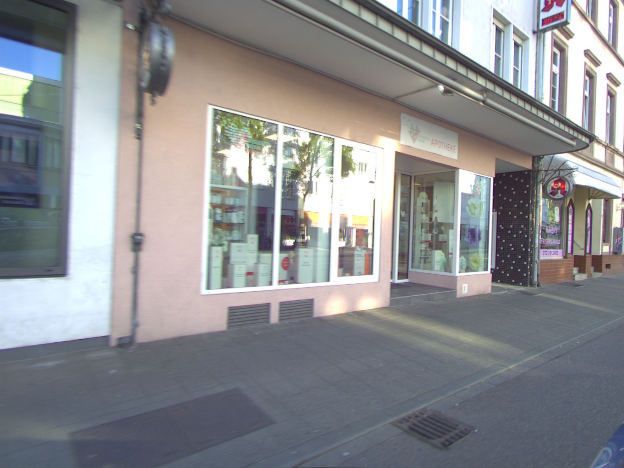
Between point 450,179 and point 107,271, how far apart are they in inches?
335

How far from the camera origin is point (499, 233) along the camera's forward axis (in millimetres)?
11198

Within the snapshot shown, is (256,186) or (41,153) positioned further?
(256,186)

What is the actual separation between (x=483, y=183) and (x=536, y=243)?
326 centimetres

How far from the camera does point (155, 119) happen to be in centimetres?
437

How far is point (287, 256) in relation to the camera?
19.2 feet

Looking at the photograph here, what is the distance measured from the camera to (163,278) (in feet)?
14.6

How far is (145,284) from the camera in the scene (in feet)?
14.2

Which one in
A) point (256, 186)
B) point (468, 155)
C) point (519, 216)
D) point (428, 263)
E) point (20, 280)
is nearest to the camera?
point (20, 280)

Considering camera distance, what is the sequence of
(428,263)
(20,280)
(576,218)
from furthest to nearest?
1. (576,218)
2. (428,263)
3. (20,280)

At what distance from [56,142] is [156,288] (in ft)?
5.80

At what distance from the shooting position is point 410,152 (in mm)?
7073

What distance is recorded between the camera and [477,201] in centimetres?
904

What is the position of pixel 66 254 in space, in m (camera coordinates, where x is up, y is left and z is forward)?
(-0.19, 2.41, 3.90)

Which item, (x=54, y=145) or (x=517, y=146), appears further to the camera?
(x=517, y=146)

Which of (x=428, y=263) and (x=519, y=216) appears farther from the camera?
(x=519, y=216)

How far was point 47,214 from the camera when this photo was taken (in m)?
4.15

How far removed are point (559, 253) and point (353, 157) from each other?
8.69 metres

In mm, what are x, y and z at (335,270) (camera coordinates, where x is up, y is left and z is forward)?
(-558, -374, 6089)

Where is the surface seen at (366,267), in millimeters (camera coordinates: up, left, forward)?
(-557, -955, 6693)

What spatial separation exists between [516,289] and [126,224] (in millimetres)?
8995

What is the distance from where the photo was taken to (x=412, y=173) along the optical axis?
30.2 ft

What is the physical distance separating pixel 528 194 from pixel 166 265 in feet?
32.4
